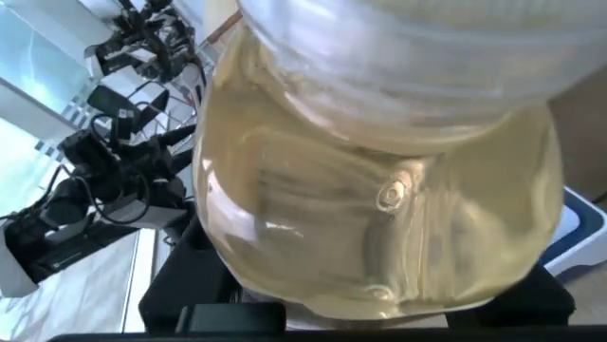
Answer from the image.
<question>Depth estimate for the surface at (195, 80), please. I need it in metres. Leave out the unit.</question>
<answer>1.70</answer>
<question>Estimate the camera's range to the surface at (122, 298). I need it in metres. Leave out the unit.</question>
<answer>2.08</answer>
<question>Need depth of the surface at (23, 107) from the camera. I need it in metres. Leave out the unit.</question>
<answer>2.20</answer>
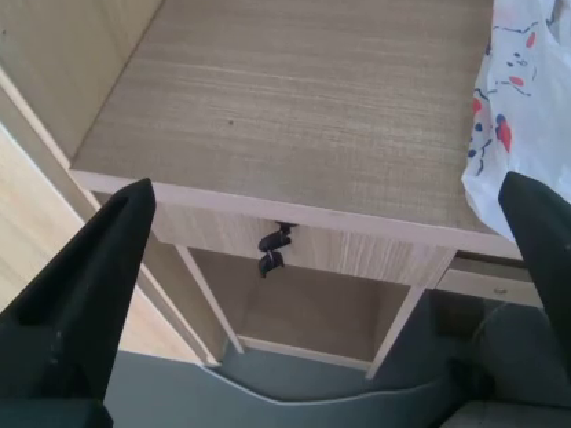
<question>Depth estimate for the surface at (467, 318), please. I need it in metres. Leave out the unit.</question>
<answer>0.93</answer>
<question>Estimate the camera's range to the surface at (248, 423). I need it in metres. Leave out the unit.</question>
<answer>0.85</answer>
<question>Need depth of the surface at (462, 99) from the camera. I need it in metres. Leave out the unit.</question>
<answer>0.36</answer>
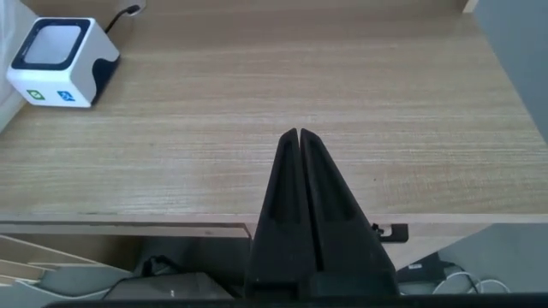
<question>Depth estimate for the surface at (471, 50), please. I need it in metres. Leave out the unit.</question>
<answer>0.40</answer>
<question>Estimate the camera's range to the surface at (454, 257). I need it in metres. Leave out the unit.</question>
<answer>0.90</answer>
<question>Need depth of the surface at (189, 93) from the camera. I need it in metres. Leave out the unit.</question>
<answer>0.36</answer>
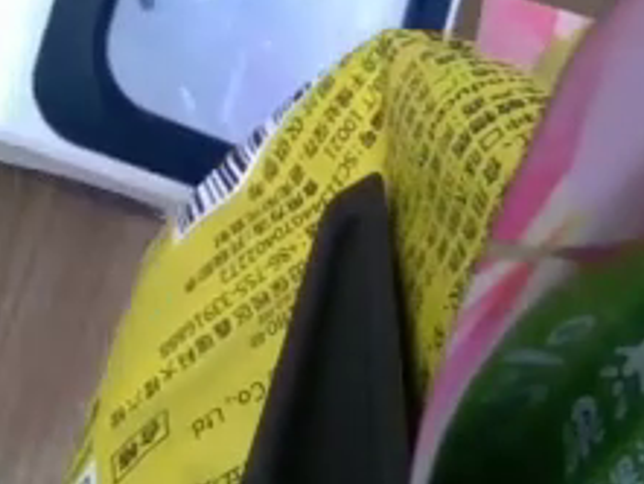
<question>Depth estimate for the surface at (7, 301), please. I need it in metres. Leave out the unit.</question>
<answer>0.21</answer>
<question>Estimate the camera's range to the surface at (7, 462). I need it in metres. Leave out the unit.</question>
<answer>0.22</answer>
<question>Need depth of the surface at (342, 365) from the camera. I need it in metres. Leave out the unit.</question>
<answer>0.09</answer>
